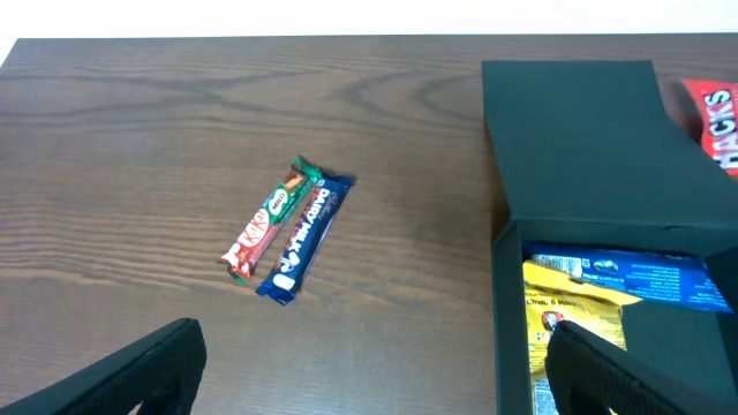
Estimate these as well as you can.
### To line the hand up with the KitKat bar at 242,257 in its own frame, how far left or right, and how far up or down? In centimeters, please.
13.0 centimeters left / 13.9 centimeters down

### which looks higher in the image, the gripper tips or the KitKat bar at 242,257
The KitKat bar at 242,257

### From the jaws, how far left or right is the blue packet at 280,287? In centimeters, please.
8.7 centimeters left

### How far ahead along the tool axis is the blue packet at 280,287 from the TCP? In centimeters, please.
Approx. 21.8 centimeters

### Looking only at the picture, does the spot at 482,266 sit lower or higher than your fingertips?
Higher

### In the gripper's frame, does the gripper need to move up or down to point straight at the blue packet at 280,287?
Down

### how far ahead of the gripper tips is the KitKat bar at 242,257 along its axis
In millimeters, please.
Approx. 245 millimeters

